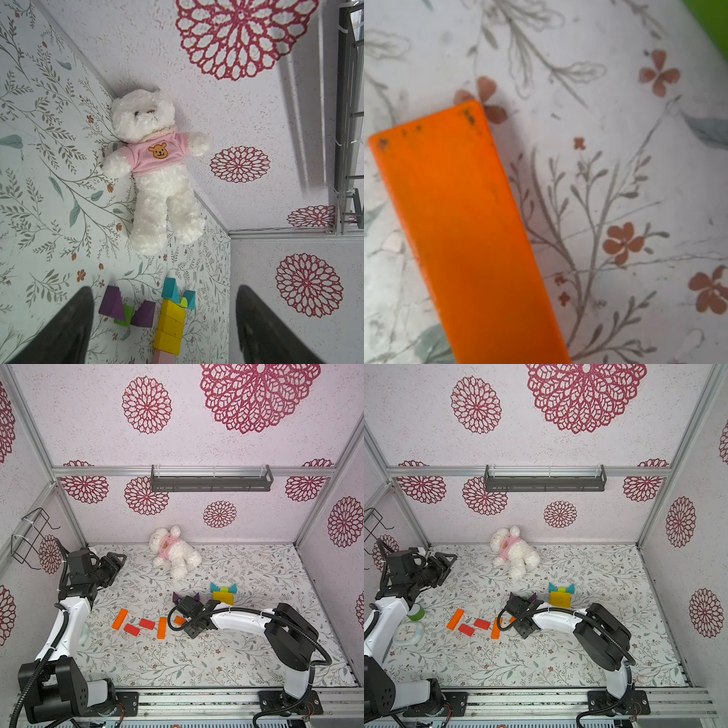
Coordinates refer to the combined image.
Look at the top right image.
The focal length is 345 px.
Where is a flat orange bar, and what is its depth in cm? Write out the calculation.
Pixel: (479, 276)
Endpoints: (432, 300), (535, 260)
Size in pixels = √((535 - 432)² + (300 - 260)²) = 110 px
Actual size ≈ 2.8 cm
Depth = focal length × actual size / size in pixels = 345 × 2.8 / 110 = 8.8 cm
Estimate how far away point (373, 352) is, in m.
0.103
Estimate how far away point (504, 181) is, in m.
0.088
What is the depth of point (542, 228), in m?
0.106
